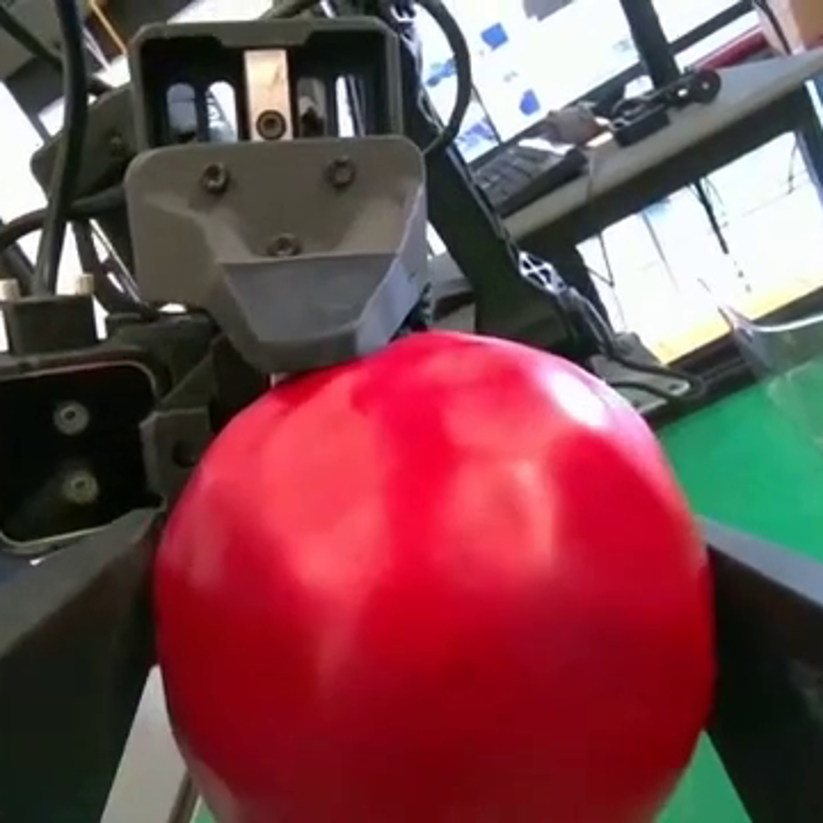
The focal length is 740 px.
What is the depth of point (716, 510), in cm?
48.6
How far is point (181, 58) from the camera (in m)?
0.158
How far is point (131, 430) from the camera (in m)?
0.194
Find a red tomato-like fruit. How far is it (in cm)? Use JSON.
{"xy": [435, 584], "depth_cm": 7.1}
